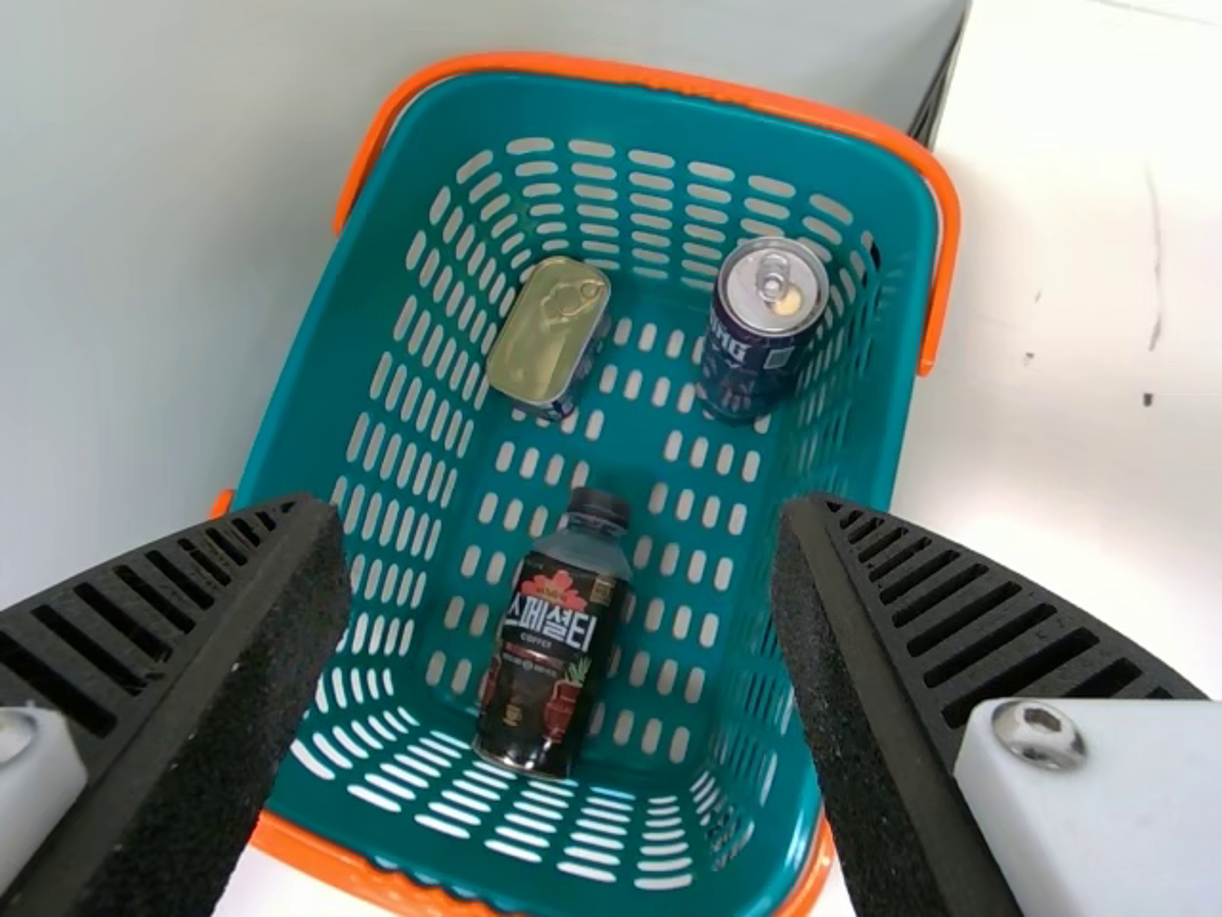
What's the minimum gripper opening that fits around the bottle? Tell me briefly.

The bottle: about 2.6 inches.

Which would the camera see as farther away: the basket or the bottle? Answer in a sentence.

The bottle is the farther one.

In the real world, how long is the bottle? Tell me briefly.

around 6.4 inches

